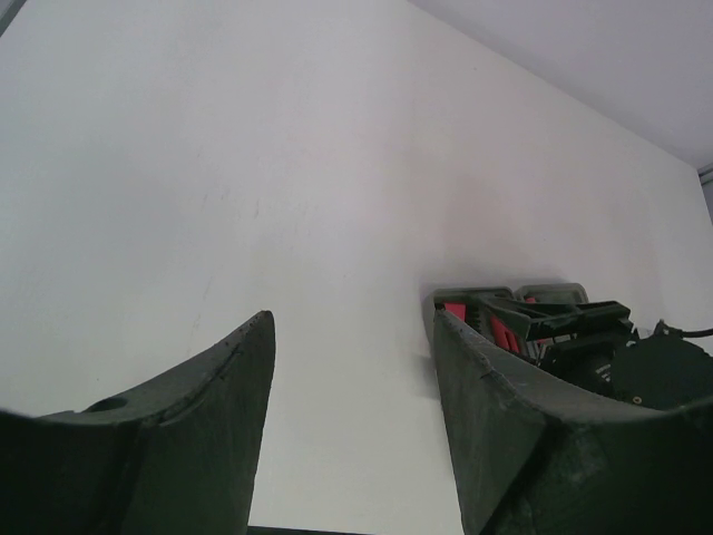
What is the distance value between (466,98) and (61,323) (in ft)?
1.862

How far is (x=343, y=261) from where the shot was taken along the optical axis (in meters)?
0.441

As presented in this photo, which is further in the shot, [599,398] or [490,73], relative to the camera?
[490,73]

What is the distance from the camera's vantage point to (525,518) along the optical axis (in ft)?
0.246

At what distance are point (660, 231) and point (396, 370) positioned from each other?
1.967ft

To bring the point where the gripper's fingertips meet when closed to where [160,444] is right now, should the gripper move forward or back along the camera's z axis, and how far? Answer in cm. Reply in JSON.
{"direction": "back", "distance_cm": 8.5}

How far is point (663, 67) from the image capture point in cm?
71.9

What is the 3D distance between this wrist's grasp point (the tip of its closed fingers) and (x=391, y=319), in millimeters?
296

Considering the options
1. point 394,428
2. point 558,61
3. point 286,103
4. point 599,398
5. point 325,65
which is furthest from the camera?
point 558,61

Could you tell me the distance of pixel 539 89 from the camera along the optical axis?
28.78 inches

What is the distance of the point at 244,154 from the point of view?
43.4cm

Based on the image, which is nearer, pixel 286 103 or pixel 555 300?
pixel 286 103

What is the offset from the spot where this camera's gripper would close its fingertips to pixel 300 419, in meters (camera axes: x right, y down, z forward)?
(-0.048, 0.110, 0.218)

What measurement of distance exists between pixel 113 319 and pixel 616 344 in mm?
397

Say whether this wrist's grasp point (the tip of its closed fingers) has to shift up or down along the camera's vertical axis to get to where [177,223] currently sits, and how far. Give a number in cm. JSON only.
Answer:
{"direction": "up", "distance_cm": 5.8}

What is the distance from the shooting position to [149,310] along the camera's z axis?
0.346m

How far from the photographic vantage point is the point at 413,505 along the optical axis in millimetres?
385

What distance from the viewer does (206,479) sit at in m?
0.083

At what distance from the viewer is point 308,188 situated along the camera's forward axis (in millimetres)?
453

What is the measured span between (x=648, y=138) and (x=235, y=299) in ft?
2.897

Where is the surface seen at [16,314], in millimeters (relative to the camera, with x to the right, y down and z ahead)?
(-245, 33, 306)

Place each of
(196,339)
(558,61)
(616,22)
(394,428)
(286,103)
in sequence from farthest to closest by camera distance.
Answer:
1. (558,61)
2. (616,22)
3. (286,103)
4. (394,428)
5. (196,339)

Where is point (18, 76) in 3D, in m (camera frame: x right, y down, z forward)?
(-0.289, -0.163, 0.364)

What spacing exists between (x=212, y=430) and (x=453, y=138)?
56.2 cm

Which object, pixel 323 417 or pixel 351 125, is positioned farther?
pixel 351 125

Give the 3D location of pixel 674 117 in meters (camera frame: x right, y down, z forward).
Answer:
(0.593, -0.284, 0.808)

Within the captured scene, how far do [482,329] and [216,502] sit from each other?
1.394 ft
